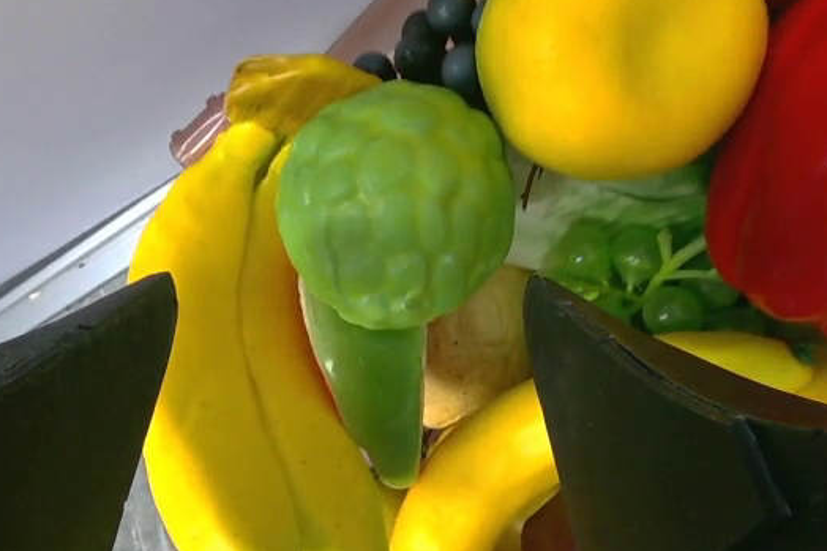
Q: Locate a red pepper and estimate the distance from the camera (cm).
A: (791, 187), 15 cm
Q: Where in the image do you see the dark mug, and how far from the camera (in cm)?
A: Can't see any dark mug.
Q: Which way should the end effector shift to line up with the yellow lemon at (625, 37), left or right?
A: right
